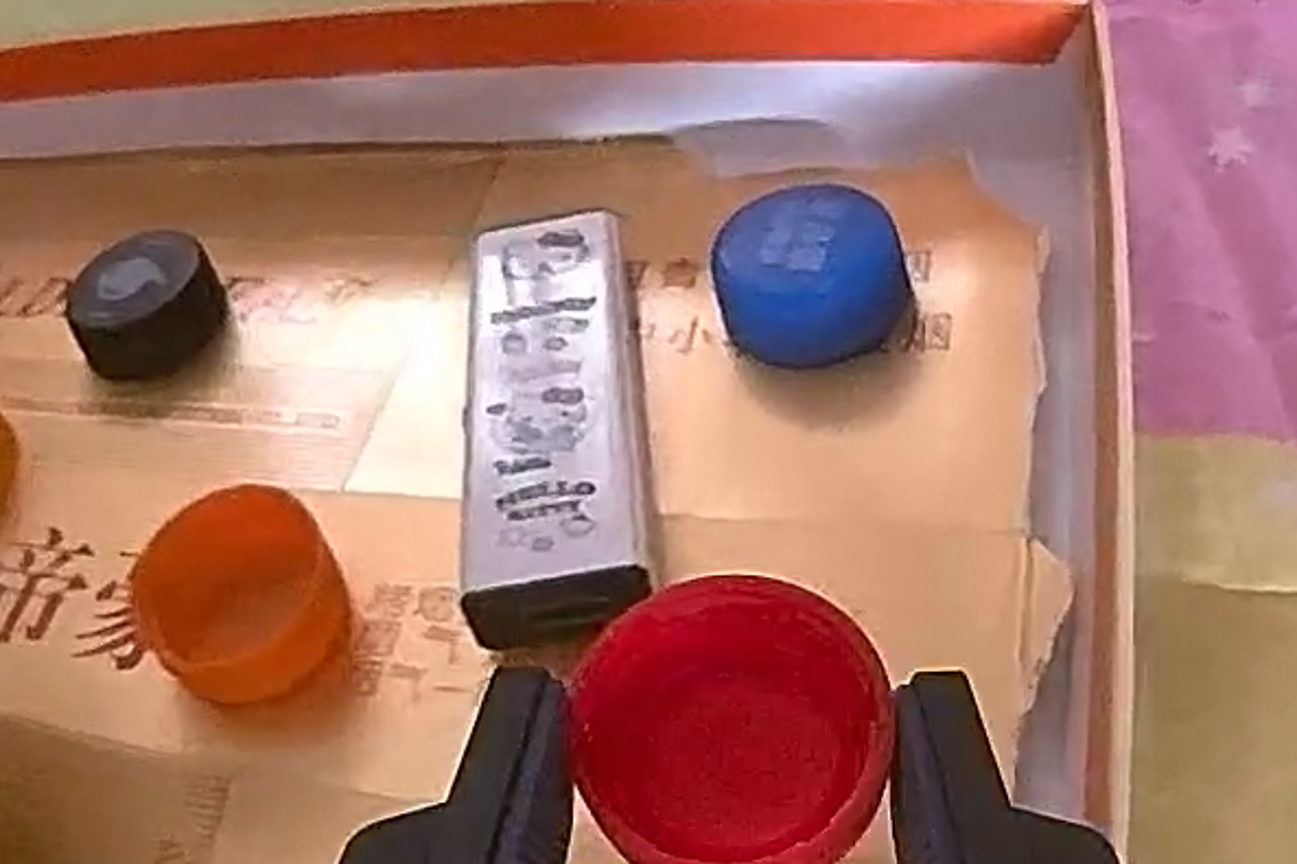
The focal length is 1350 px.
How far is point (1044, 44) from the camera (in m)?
0.217
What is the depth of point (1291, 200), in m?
0.224
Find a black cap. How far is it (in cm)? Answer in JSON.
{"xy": [152, 296], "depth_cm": 22.3}
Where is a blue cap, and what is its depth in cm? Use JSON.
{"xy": [808, 257], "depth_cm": 20.3}
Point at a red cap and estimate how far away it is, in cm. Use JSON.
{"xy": [735, 720], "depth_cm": 12.4}
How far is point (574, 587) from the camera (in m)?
0.168
